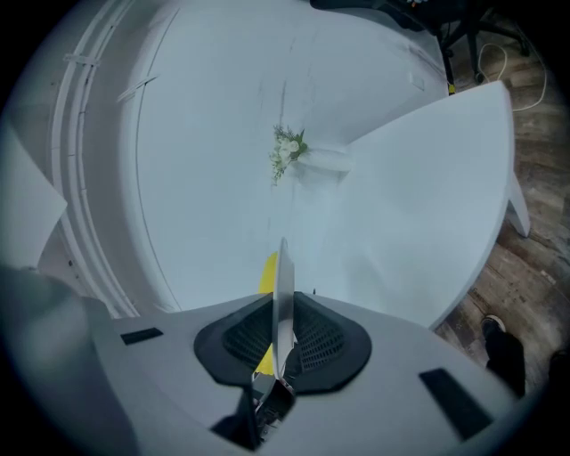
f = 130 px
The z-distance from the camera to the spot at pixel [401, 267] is 0.18 m.
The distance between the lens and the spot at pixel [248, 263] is 0.87 m.
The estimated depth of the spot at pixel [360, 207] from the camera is 0.38 m.
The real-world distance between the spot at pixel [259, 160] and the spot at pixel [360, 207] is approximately 0.51 m.
